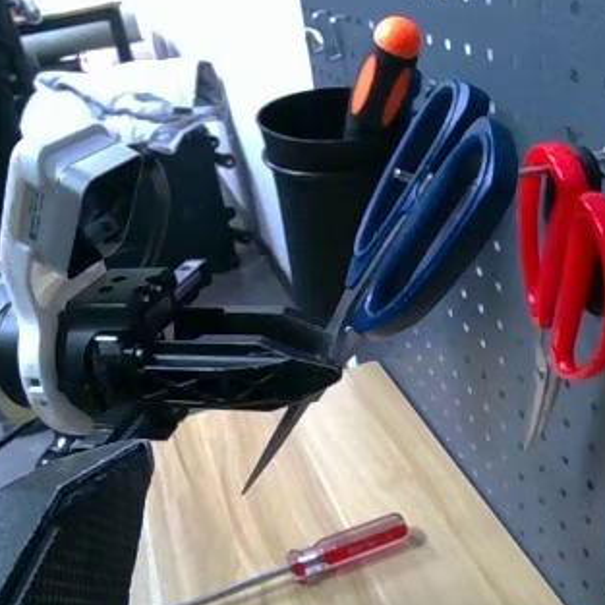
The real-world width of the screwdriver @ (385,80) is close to 2.6 cm.
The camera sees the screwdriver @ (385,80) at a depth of 37.1 cm.
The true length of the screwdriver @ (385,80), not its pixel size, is 5.9 cm.
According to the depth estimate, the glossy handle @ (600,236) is 25.8 cm from the camera.
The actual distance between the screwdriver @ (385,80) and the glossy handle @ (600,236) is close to 16.6 cm.
